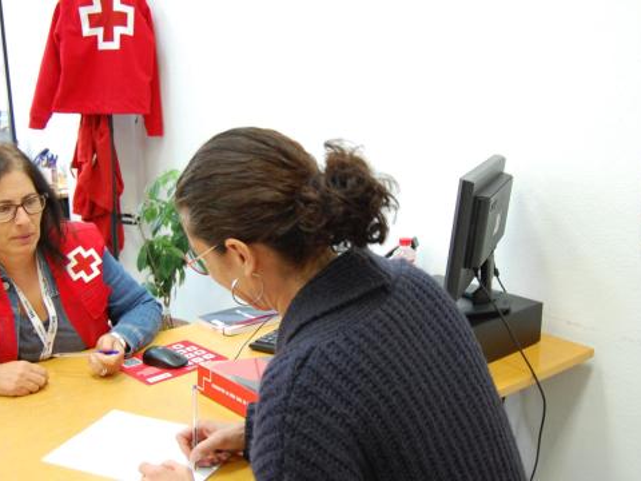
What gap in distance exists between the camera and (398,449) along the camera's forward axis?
0.96m

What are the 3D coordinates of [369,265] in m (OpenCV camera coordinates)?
(0.07, 0.03, 1.05)

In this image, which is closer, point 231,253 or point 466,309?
point 231,253

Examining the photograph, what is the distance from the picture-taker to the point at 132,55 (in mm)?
3232

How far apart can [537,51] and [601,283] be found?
25.3 inches

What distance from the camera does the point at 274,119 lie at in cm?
288

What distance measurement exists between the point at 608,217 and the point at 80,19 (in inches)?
93.3

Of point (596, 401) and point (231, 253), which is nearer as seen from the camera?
point (231, 253)

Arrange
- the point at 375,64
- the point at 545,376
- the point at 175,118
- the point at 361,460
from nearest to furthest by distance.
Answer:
the point at 361,460 < the point at 545,376 < the point at 375,64 < the point at 175,118

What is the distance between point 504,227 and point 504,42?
20.5 inches

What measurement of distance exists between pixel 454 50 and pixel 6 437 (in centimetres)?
157

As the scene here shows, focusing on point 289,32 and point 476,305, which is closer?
point 476,305

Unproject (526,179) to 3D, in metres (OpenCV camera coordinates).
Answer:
(0.58, -0.17, 2.08)

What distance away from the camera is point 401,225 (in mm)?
2457

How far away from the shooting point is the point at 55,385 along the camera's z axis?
5.77ft

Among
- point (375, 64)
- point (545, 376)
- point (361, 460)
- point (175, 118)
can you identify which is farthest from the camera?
point (175, 118)

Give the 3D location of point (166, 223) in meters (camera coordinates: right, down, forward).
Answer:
(-0.65, -0.07, 3.15)

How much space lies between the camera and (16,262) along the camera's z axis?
1.96 m

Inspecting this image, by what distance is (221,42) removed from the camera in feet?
10.1

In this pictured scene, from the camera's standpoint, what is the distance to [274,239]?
1.06m

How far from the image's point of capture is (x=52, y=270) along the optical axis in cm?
199

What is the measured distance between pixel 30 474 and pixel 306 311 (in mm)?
698

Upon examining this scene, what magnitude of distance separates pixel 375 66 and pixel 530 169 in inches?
26.4
